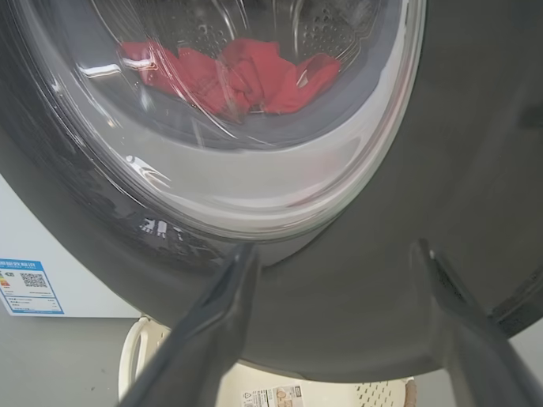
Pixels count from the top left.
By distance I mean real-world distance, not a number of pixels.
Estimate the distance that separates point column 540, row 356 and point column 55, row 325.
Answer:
approx 80.0 cm
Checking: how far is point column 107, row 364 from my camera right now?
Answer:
Looks like 57.1 cm.
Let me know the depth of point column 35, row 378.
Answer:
That's 54.6 cm.
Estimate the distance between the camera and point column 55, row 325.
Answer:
The depth is 61.2 cm.
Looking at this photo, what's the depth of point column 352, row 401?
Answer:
Maybe 47.1 cm.
